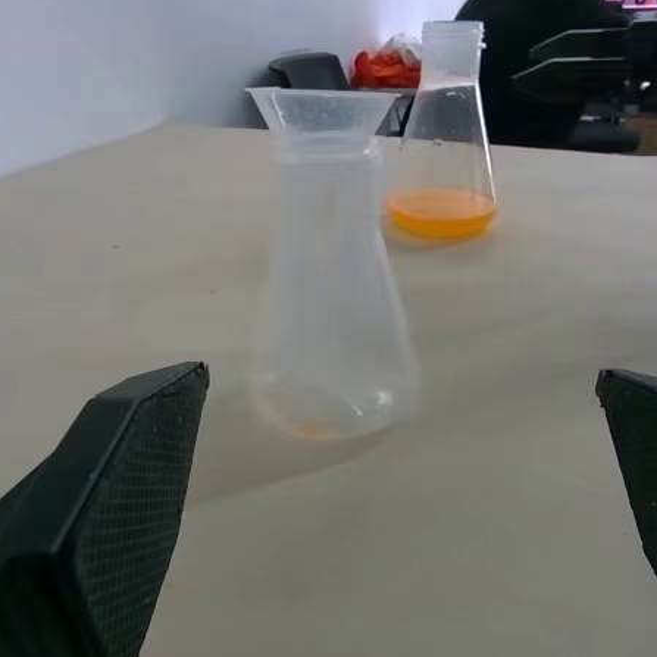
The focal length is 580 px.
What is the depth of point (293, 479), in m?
0.252
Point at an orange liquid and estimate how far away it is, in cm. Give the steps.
Position in the image: (440, 213)
Edges: (388, 213), (494, 213)
Size in the image = 494 - 388 = 106 px
Actual size ≈ 8.9 cm
Distance = focal length · actual size / size in the image = 580 · 8.9 / 106 = 48.7 cm
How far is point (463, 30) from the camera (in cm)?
40.4
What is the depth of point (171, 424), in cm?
8.4
